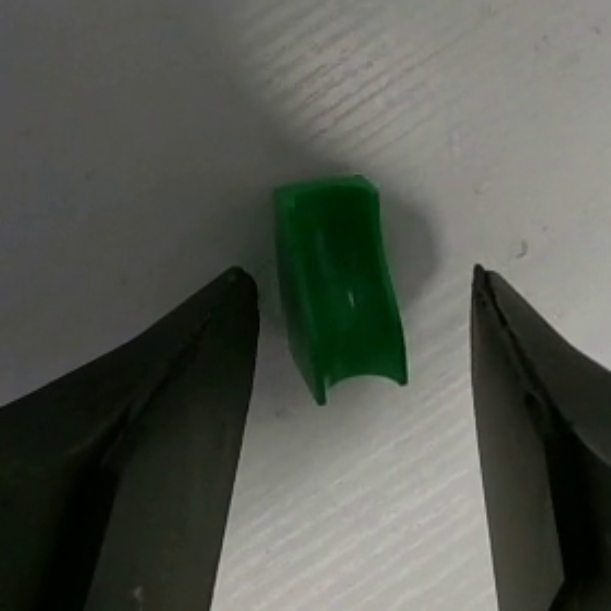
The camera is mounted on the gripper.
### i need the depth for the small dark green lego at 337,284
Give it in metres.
0.142 m

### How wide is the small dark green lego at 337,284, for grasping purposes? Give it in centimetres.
1.9 cm

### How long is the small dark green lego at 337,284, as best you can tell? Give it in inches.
1.3 in

